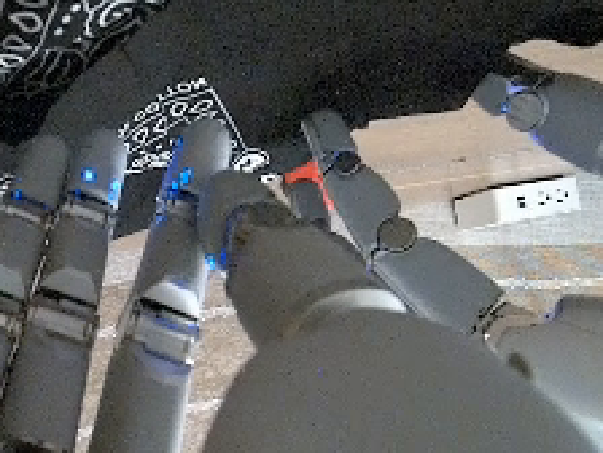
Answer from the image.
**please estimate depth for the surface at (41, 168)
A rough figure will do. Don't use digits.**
Thirteen centimetres

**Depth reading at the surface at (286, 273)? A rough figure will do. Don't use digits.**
Nine centimetres

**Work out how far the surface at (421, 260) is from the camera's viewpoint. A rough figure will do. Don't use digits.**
Twenty-six centimetres

